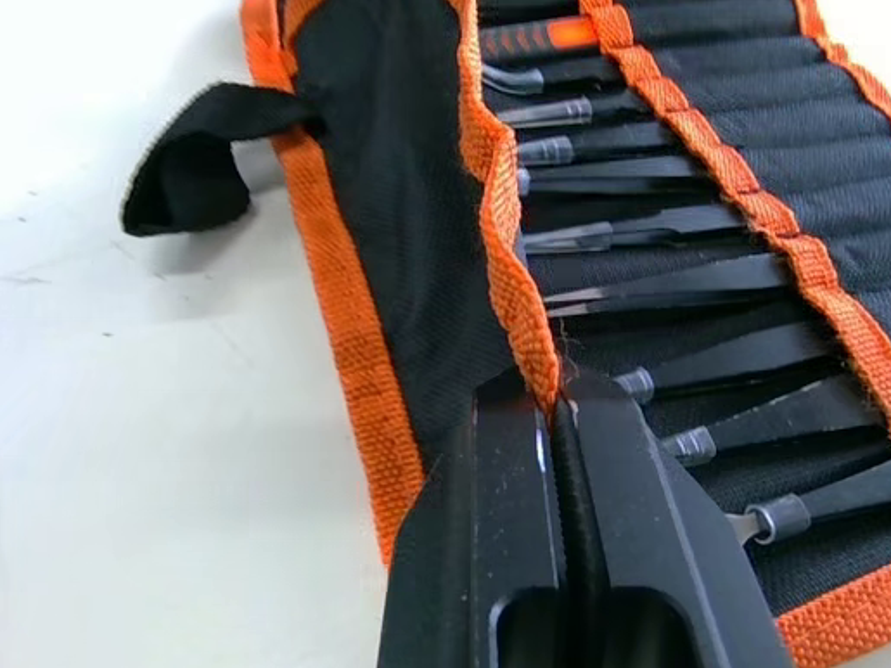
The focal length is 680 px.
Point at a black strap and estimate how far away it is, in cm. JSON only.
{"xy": [187, 187], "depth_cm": 14.9}
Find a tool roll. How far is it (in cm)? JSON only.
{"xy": [571, 151], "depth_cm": 16.1}
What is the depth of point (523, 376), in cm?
8.8
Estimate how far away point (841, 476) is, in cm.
11.9
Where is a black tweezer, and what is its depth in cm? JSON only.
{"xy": [749, 277], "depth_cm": 14.1}
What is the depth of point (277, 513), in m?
0.119
